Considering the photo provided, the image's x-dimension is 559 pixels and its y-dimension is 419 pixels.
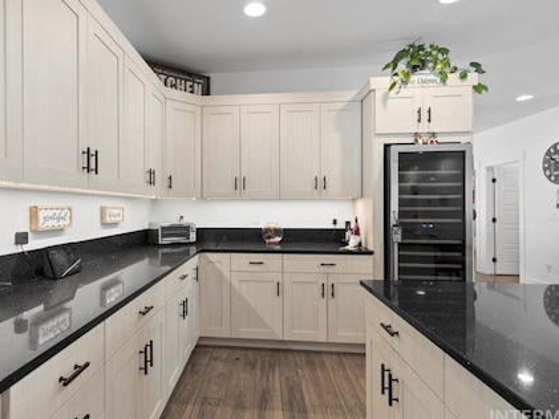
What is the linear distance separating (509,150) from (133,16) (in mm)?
6623

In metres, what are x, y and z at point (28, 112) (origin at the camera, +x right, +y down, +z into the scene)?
(-0.97, -0.38, 1.22)

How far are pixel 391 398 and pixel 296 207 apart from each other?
7.88ft

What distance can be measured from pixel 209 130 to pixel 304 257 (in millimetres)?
1559

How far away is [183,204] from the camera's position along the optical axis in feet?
12.2

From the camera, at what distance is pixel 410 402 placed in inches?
53.2

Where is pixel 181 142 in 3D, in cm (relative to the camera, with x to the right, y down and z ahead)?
(-97, -66, 333)

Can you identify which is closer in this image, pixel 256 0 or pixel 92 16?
pixel 92 16

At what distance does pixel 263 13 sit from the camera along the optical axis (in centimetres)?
267

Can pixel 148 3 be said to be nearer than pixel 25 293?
No

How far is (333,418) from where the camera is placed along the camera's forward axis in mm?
2261

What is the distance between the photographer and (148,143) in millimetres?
2679

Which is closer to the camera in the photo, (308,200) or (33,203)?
(33,203)

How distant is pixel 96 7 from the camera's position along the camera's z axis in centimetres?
172

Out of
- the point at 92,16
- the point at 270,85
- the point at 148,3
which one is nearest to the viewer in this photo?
the point at 92,16

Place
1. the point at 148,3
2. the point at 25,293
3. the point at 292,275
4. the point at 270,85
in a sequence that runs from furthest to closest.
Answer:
the point at 270,85
the point at 292,275
the point at 148,3
the point at 25,293

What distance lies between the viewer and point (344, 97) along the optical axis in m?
3.48

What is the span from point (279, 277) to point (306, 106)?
5.42 ft

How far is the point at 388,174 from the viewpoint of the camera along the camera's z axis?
312cm

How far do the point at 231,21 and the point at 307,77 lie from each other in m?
1.26

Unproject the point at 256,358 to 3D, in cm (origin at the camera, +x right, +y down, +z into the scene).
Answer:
(-22, 130, 308)

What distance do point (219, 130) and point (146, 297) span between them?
7.12 feet

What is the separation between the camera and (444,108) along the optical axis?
3.17m
